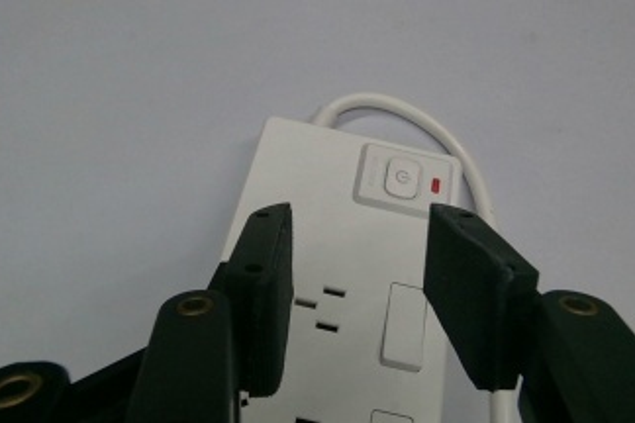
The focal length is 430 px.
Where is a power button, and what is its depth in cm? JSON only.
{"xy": [404, 169], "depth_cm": 17.2}
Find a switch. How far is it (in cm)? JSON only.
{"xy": [402, 353], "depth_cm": 14.5}
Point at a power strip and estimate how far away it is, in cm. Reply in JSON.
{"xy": [349, 416], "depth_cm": 13.6}
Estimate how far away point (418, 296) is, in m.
0.154
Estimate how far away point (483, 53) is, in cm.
24.1
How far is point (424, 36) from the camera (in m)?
0.243
